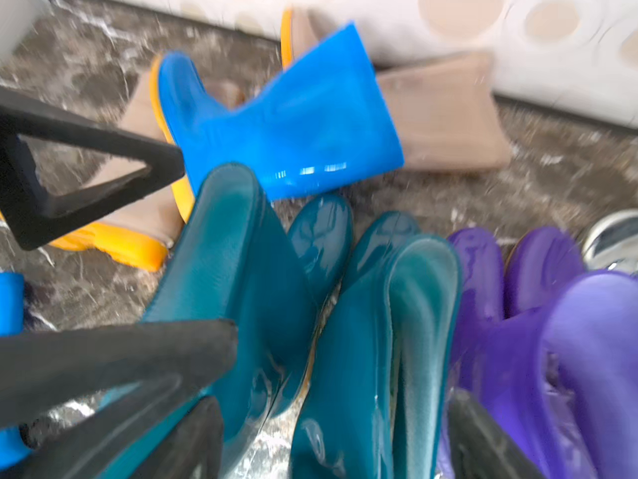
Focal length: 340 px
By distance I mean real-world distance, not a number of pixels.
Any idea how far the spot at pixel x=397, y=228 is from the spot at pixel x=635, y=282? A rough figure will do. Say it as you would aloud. Twenty-six centimetres.
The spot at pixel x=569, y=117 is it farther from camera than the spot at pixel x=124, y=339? Yep.
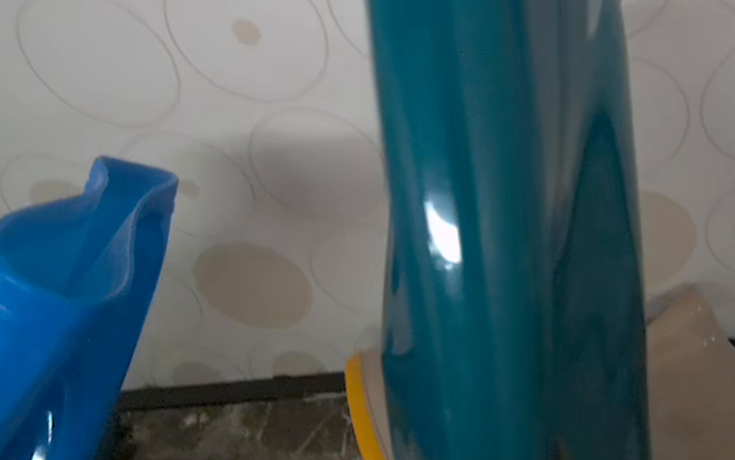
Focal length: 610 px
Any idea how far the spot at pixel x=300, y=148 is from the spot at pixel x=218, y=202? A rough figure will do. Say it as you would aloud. Ten centimetres.
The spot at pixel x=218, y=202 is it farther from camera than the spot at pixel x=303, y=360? Nope.
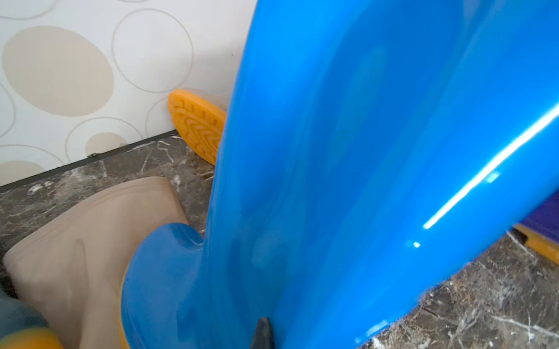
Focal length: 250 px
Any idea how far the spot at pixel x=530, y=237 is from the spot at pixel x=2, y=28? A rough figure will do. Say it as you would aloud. Sixty-three centimetres.
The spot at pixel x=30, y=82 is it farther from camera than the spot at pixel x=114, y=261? Yep.
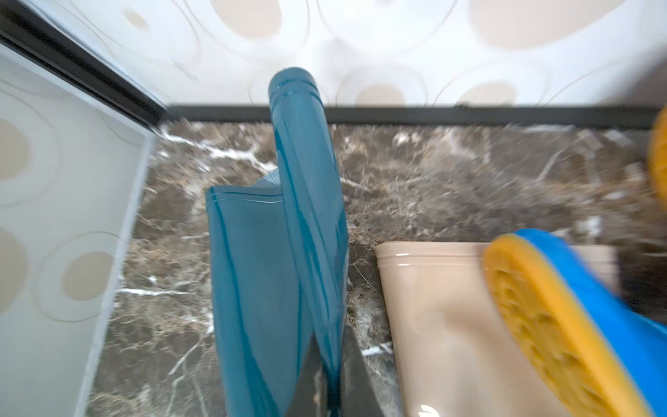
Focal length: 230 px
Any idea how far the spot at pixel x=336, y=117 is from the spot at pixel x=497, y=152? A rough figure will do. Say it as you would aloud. Seventeen centimetres.
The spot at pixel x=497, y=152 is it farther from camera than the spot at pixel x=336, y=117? Nope.
